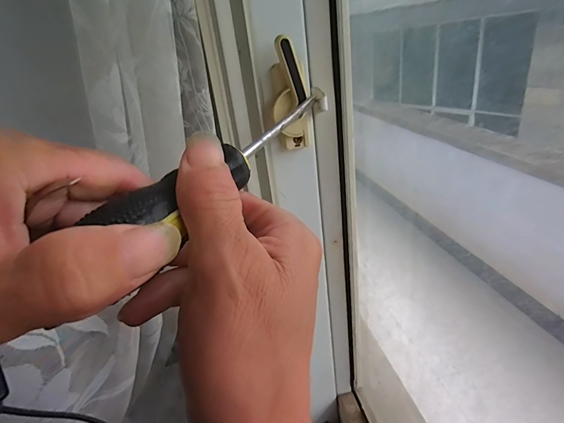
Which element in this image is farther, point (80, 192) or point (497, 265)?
point (497, 265)

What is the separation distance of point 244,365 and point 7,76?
0.417 meters

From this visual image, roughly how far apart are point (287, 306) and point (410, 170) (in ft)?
9.139

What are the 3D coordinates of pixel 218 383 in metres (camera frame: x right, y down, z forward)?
(-0.022, 0.060, 0.122)

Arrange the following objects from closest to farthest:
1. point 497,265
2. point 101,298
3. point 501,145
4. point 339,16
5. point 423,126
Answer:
point 101,298, point 339,16, point 501,145, point 497,265, point 423,126

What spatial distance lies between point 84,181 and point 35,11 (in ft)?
1.065

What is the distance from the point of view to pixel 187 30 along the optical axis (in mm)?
632

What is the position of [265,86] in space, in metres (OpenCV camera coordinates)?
(-0.012, -0.091, 0.256)

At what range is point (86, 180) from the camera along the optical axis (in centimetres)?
14.0

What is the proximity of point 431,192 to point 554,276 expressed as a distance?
0.970 metres

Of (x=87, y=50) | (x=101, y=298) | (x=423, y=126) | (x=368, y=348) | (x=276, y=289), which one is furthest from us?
(x=423, y=126)

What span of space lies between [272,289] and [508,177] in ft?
7.234

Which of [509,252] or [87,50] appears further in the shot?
[509,252]

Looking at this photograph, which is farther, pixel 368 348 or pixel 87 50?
pixel 368 348

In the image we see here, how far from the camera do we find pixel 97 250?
0.360 feet

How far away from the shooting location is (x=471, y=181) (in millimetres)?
2194

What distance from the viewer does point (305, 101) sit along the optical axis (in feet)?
0.784

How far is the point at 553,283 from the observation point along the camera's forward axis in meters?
1.755

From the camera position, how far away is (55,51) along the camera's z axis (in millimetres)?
392

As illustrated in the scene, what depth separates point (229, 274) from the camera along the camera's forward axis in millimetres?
124

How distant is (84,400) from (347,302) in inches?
14.77

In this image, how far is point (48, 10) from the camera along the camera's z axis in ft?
1.172

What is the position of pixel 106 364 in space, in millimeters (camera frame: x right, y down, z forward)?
(-235, 205, 467)
